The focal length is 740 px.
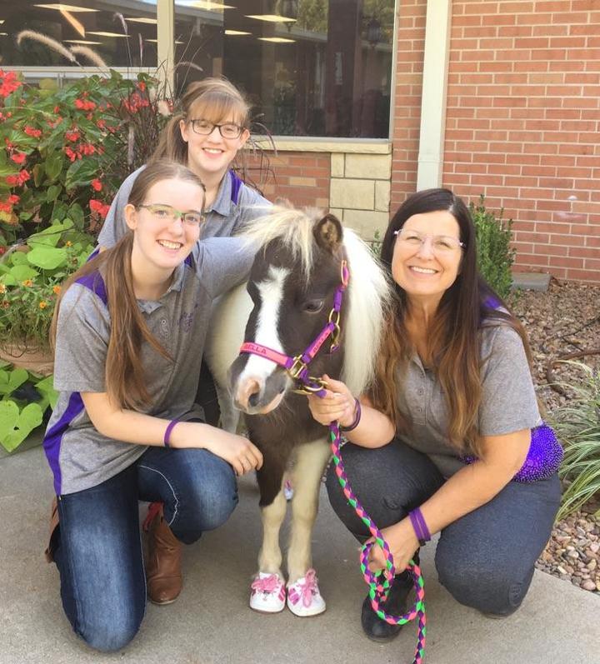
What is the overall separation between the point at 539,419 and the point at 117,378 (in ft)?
4.20

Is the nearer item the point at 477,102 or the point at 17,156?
the point at 17,156

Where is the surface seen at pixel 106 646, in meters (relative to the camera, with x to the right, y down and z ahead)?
(-0.58, 0.94, 2.20)

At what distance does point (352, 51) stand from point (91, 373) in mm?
5172

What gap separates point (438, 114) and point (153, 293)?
4.23 meters

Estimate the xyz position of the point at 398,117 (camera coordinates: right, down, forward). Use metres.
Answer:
(0.83, -1.81, 6.24)

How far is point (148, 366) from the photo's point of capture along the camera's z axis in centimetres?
242

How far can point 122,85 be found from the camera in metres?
4.52

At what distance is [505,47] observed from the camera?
19.0 ft

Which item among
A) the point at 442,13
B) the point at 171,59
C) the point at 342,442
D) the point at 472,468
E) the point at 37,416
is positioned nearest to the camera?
the point at 472,468

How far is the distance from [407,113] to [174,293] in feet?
14.2

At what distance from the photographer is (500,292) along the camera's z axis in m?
4.76

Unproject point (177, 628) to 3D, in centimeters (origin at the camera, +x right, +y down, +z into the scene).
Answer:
(-39, 95, 237)

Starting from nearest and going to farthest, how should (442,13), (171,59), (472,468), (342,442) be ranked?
(472,468) → (342,442) → (442,13) → (171,59)

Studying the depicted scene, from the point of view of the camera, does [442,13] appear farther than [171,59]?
No

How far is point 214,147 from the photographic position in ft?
9.04

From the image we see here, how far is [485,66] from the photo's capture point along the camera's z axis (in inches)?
231

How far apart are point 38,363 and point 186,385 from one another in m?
1.20

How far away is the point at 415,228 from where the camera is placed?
2193mm

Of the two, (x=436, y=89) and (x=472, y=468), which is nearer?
(x=472, y=468)

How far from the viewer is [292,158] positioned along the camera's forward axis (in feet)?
22.0

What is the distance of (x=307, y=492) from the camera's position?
2.49m

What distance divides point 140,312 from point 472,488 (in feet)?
3.77
